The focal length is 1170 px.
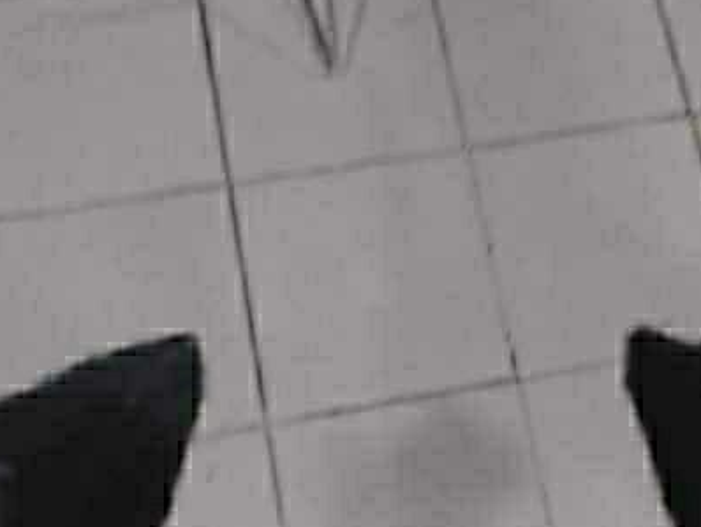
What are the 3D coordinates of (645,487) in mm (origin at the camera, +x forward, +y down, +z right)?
(1174, 230, 302)

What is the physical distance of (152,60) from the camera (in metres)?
1.40

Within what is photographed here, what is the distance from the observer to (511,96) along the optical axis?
1.39 metres

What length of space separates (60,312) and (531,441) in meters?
0.53

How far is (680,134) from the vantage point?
4.498ft

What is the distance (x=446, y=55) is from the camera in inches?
55.31

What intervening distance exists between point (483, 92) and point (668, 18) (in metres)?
0.26

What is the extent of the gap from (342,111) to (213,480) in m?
0.45

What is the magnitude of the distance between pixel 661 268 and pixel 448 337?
25.9 centimetres

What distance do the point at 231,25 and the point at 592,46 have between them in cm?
43.3

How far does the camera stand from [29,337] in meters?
1.28

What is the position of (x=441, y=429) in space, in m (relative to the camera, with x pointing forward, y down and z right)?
(1.248, 0.179, 0.097)

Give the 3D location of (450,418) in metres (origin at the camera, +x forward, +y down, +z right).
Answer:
(1.252, 0.168, 0.107)

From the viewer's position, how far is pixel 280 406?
4.119 feet

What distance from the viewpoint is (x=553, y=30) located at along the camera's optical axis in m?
1.42

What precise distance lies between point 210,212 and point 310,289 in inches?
5.78

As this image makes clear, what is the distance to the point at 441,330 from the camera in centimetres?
128.7

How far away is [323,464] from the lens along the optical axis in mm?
1234
